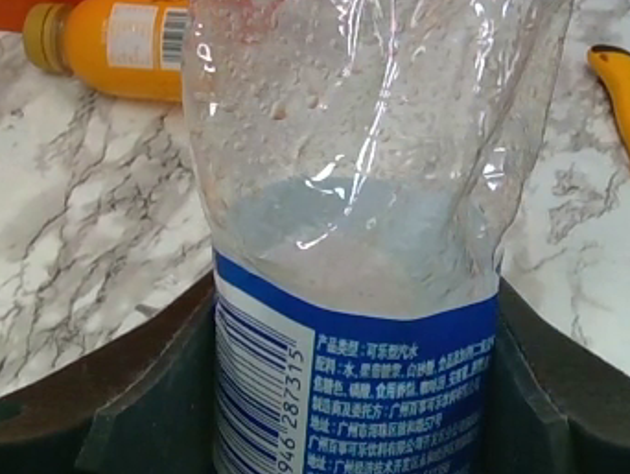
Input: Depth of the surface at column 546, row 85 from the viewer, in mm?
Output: 102 mm
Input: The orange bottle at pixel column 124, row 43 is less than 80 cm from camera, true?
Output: yes
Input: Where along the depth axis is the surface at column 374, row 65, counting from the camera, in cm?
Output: 9.3 cm
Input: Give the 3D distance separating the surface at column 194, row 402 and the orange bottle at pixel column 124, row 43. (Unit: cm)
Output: 34.2 cm
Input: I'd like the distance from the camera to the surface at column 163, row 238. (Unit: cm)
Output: 39.8 cm
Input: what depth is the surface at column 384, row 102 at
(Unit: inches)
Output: 3.7 in
